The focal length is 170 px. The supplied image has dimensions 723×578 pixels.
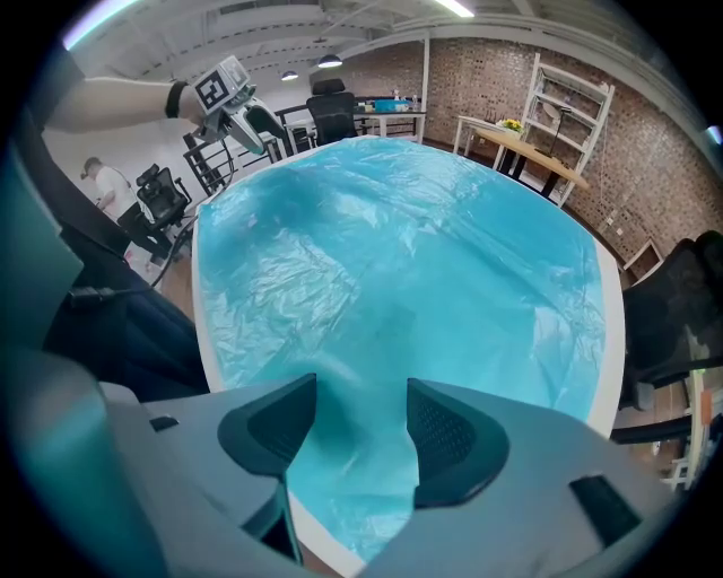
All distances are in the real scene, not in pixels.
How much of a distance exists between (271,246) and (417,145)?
497 millimetres

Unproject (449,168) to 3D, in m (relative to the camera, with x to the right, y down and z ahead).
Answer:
(0.177, -0.254, 0.282)

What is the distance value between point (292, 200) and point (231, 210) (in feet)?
0.46

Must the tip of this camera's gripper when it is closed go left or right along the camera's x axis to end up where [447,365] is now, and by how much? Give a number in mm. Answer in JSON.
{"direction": "right", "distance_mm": 65}

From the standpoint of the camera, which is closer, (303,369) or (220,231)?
(303,369)

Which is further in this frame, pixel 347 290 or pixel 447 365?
pixel 347 290

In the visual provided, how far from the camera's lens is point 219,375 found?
0.11m

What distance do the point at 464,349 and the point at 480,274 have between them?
2.92 inches

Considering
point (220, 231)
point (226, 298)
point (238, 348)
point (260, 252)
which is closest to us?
point (238, 348)

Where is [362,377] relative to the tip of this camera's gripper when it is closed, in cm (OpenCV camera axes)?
(0.7, 0.4, 0.0)

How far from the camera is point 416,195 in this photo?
0.721 ft

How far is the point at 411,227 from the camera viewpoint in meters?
0.18

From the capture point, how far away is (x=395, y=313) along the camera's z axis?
12.9 centimetres

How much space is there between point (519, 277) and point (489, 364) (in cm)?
9.8

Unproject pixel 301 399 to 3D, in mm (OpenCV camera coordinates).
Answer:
(-34, 58, 82)

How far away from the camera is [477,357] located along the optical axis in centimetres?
10.4

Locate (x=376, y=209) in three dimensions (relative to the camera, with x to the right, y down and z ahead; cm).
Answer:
(1.8, -10.6, 20.4)

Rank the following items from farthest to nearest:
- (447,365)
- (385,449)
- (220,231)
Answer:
(220,231) > (447,365) > (385,449)

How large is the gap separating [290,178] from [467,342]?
0.39 metres

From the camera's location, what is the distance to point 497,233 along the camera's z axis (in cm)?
16.9

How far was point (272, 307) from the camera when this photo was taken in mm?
143

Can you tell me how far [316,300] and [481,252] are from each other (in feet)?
0.56

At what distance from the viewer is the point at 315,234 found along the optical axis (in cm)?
18.6

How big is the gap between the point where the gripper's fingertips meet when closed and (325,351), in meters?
0.03

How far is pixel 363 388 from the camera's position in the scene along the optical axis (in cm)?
10.4

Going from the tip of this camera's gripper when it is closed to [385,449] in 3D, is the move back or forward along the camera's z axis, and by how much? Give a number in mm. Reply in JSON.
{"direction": "back", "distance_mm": 24}
